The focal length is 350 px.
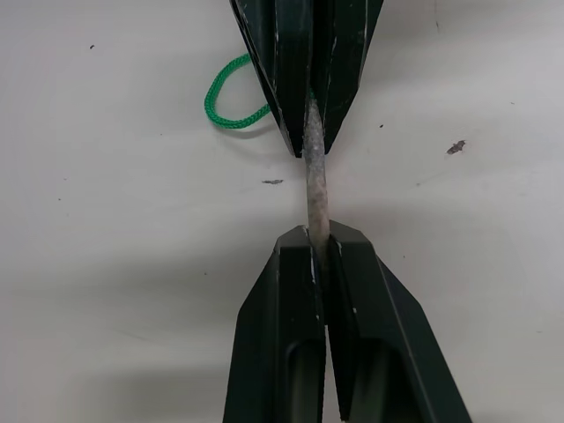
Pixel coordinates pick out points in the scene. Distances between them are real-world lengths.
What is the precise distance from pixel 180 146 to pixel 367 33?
6.3 cm

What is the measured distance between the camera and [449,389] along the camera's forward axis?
0.055m

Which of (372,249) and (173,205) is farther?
(173,205)

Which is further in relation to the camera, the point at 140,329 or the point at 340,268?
the point at 140,329

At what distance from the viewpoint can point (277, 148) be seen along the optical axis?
108 mm

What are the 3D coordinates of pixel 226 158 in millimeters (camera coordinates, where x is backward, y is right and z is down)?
(-107, -17, -16)

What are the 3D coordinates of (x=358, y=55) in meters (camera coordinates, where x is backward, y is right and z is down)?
(-0.075, 0.017, -0.034)

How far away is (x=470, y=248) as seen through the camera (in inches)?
3.99

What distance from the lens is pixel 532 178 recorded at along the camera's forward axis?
0.108m

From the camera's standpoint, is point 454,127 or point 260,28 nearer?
point 260,28

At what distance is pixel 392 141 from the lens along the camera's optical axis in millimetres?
105

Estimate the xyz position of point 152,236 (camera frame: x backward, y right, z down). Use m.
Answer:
(-0.103, -0.039, 0.008)

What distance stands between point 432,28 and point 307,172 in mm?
66

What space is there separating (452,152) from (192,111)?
8.3 cm

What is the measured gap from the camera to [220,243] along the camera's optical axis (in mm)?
103

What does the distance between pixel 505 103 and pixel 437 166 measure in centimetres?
3.3

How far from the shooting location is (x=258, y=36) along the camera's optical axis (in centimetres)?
7.2

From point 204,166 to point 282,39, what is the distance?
0.049 m

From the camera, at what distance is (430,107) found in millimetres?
108

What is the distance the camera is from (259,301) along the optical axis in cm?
6.8

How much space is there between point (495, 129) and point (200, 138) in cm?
9.4
